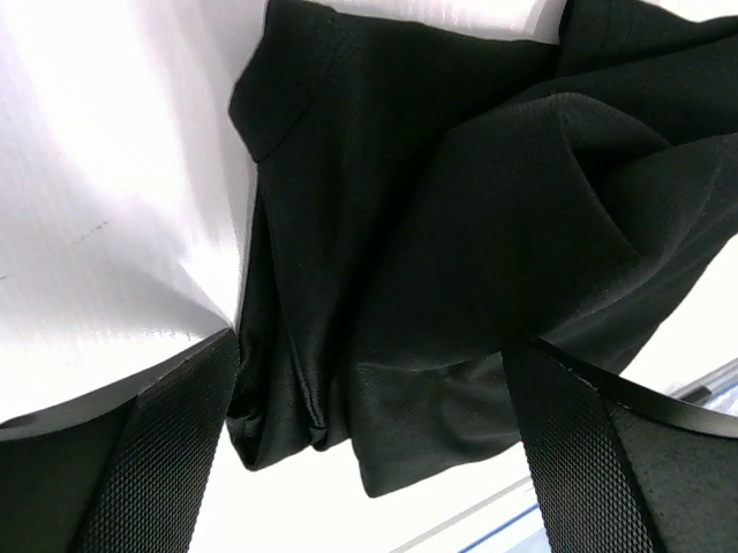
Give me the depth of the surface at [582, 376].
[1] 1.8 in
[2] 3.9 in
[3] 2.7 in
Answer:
[2]
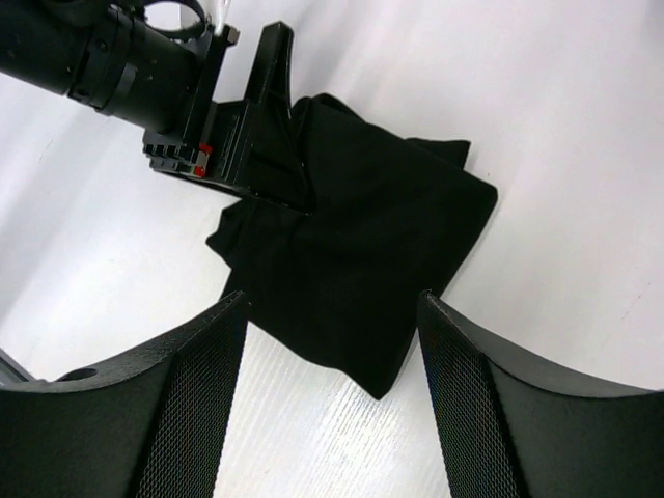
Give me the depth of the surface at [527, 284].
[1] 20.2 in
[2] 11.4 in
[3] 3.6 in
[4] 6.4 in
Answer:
[2]
